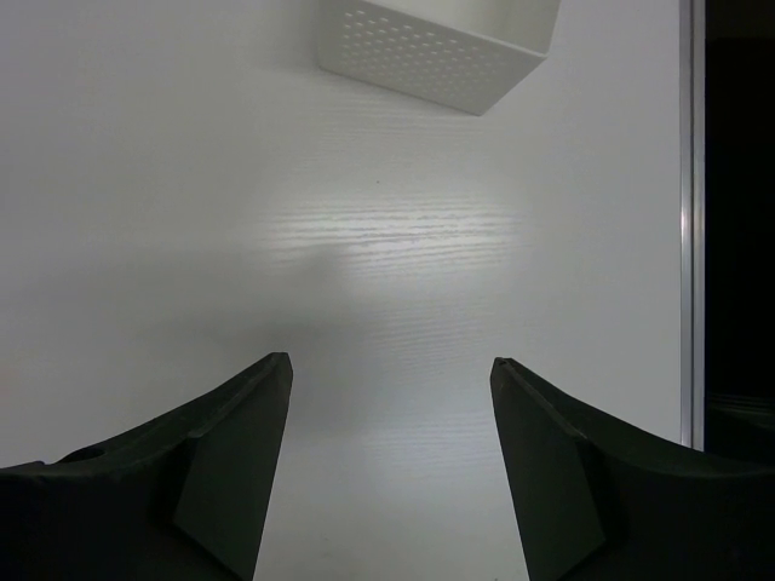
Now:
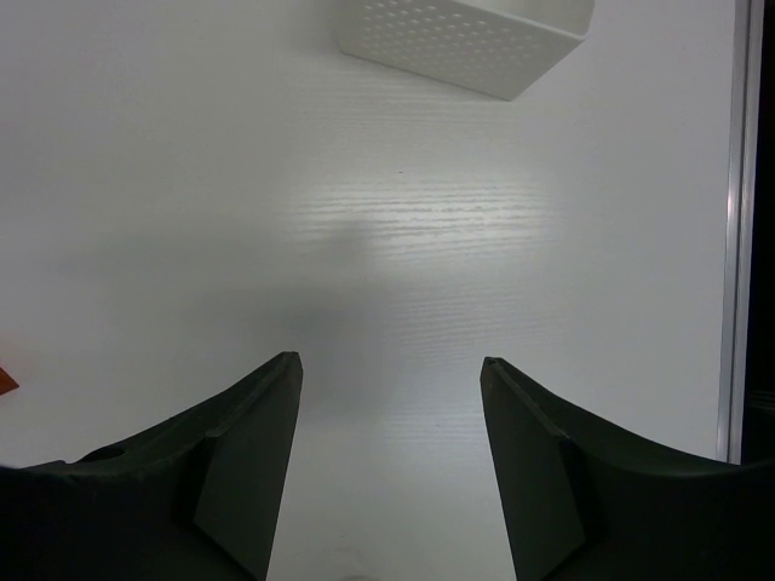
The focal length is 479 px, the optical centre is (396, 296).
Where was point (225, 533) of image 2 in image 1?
on the gripper
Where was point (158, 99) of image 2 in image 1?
[140, 111]
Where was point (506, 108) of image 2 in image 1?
[477, 122]
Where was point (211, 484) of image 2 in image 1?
on the gripper
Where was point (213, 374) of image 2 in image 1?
[195, 381]
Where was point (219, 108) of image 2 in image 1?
[201, 120]
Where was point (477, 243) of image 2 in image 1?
[452, 250]
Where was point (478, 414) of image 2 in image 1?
[457, 415]
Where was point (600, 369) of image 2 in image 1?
[570, 369]
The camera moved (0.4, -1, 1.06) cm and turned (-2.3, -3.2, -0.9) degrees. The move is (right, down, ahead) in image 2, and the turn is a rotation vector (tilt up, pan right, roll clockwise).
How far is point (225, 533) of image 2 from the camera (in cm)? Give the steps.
Match in image 1: it moves with the camera, so can't triangulate
Depth by eye: about 8.3 cm
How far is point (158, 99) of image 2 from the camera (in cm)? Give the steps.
Match in image 1: (140, 111)
Lens distortion: small
Without the rotation = (140, 111) rotated by (2.3, 3.2, 0.9) degrees = (173, 90)
Shift in x = 173 - 158 = 15 px
Pixels from centre = 173 - 396 = -223 px
Depth = (focal length * move right - pixels from centre * move ahead) / shift = (479 * 0.4 - (-223) * 1.06) / 15 = (191.6 - (-236.38)) / 15 = 427.98 / 15 = 28.5 cm
